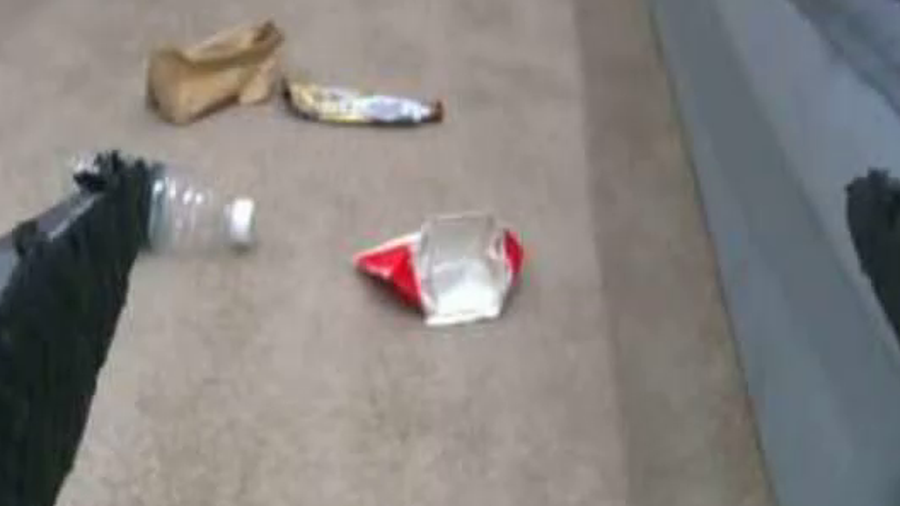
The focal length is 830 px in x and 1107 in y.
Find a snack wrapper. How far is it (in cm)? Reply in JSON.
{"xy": [452, 270], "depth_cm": 77.2}
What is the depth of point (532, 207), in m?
0.923
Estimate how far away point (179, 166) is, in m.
0.928
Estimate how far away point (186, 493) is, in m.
0.597
